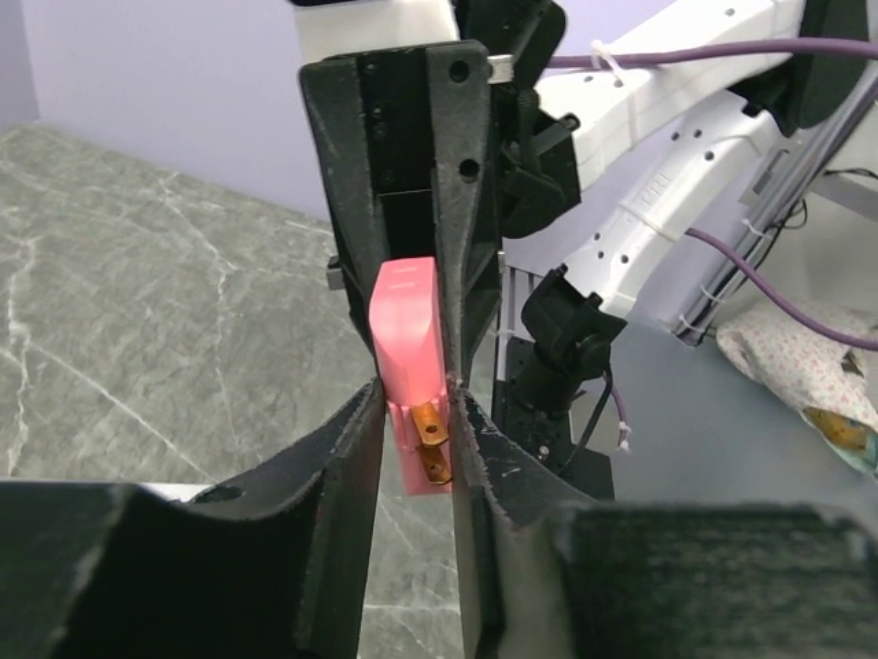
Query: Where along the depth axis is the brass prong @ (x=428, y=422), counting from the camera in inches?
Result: 5.6 in.
